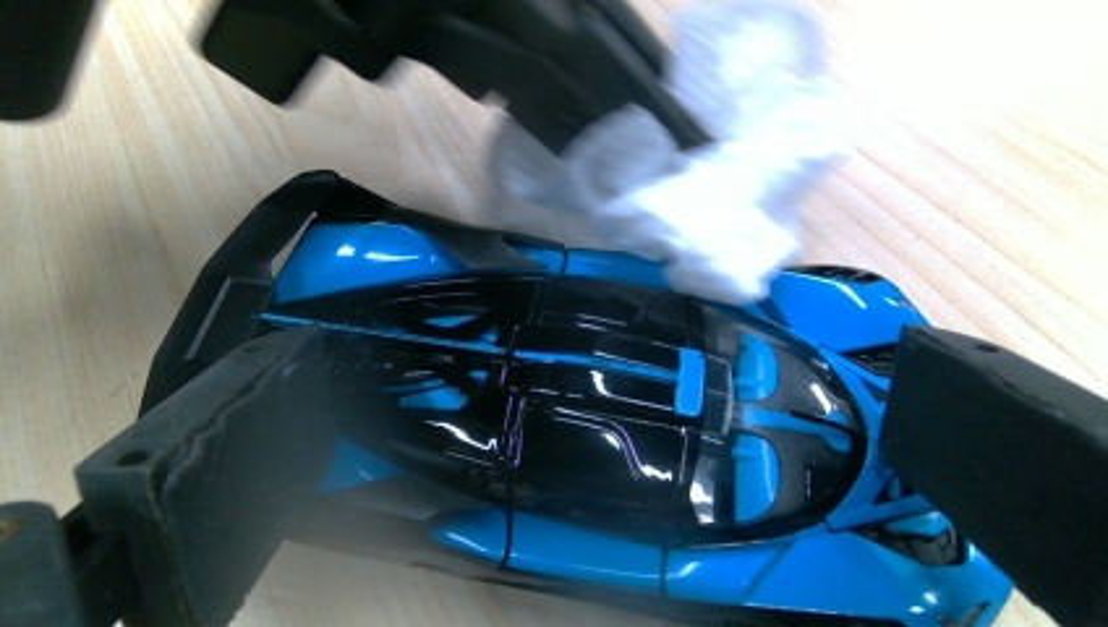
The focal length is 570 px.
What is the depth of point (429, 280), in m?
0.109
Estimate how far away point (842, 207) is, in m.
0.149
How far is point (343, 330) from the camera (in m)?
0.102
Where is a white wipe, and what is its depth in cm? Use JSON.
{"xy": [693, 207], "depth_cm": 10.3}
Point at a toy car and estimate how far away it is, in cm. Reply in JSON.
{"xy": [610, 432], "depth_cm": 8.7}
